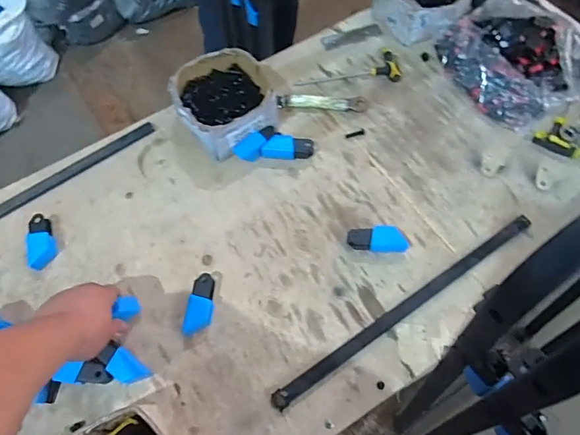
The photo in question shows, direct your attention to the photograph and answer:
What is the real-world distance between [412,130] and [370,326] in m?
0.375

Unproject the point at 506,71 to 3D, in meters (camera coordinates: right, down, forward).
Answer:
(0.400, -0.269, 0.807)

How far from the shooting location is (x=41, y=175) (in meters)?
0.776

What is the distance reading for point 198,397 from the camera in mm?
589

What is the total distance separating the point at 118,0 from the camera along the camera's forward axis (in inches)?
83.94

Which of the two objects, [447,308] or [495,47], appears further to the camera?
[495,47]

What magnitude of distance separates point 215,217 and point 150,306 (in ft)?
0.557

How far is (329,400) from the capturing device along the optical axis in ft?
1.913

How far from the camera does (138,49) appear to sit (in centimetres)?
204.1

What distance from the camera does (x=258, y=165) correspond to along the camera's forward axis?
758 mm

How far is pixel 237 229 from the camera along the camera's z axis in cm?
70.1

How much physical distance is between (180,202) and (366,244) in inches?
12.43

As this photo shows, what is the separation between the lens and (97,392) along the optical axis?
23.61 inches

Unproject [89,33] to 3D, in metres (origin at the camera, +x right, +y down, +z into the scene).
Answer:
(-0.976, -0.892, 2.124)

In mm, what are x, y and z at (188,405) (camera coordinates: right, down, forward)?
(-136, 252, 585)

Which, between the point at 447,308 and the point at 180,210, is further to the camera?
the point at 180,210

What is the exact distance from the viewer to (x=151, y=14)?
2.265 meters

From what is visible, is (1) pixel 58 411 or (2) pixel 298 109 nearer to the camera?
(1) pixel 58 411

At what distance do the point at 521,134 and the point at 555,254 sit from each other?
0.497 m

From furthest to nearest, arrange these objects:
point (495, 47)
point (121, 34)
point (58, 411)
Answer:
point (121, 34), point (495, 47), point (58, 411)

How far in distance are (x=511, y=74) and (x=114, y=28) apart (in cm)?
203.4

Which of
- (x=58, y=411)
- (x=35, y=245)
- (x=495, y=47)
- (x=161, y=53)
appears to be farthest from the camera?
(x=161, y=53)

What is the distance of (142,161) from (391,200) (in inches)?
17.30
